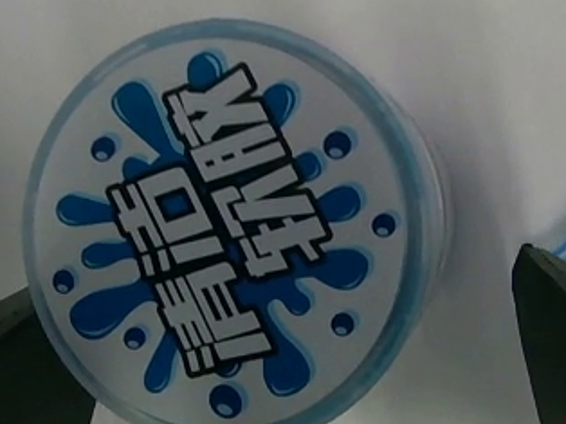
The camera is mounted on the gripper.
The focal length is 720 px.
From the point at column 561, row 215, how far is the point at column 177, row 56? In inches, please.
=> 3.8
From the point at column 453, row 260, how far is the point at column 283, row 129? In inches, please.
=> 3.1
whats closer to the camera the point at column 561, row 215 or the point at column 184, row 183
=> point at column 184, row 183
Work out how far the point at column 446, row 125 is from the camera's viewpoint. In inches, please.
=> 6.3
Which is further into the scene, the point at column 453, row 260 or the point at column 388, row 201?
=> point at column 453, row 260
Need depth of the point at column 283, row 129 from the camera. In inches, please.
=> 3.8
